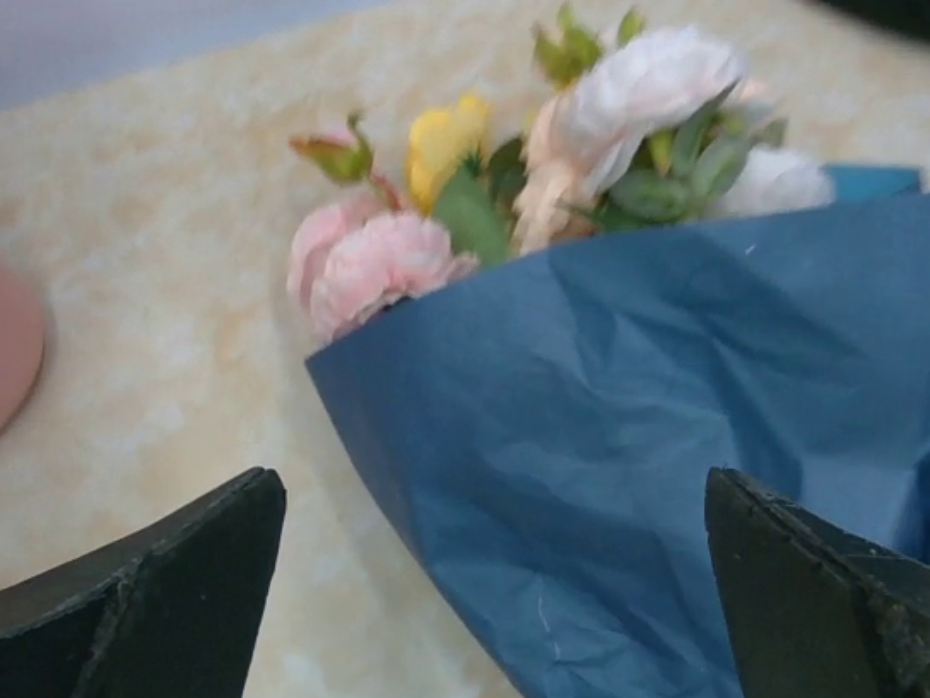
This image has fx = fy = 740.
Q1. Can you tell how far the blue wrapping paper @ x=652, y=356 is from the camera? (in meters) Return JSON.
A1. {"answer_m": 0.24}

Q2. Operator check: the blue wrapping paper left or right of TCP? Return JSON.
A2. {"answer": "right"}

